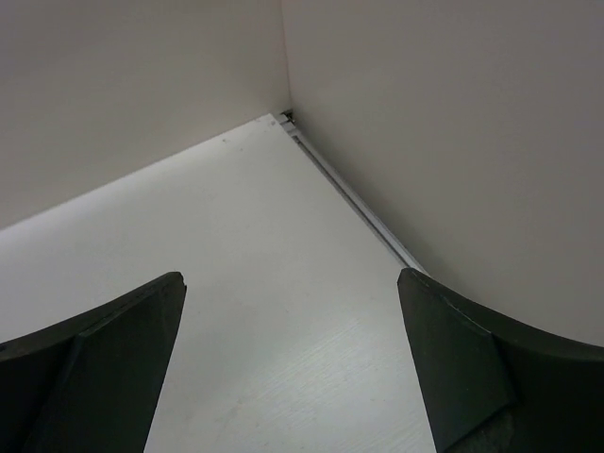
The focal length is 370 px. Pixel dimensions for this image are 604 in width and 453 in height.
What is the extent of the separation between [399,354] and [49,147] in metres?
0.60

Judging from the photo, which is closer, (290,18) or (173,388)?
(173,388)

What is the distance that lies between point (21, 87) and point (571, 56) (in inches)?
24.60

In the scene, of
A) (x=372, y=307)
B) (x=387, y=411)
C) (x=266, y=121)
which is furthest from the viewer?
(x=266, y=121)

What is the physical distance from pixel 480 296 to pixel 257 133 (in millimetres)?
481

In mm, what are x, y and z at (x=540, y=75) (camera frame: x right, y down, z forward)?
(183, -119, 285)

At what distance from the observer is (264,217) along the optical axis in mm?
606

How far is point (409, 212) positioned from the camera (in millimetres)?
541

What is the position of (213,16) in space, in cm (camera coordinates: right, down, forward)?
(-13.7, -32.3, 56.2)

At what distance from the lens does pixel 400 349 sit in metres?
0.48

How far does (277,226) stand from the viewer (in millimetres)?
596

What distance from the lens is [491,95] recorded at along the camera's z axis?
332 millimetres

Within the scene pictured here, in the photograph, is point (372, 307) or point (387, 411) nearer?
point (387, 411)

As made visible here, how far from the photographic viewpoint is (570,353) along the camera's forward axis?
2.58 inches

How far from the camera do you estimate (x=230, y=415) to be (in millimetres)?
448

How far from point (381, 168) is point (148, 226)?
38.2 centimetres

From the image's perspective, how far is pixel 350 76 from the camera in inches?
20.38

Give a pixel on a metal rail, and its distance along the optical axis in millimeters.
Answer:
(349,193), 640 millimeters
